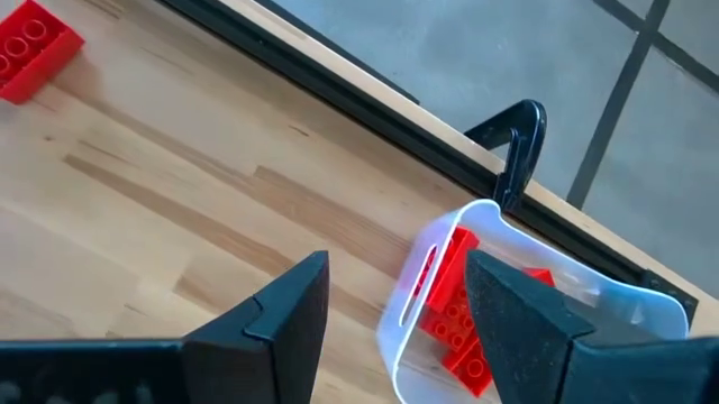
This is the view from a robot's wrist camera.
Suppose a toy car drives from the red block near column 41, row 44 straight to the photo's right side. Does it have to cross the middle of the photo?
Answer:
yes
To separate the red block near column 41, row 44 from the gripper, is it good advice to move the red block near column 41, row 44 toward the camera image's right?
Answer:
no
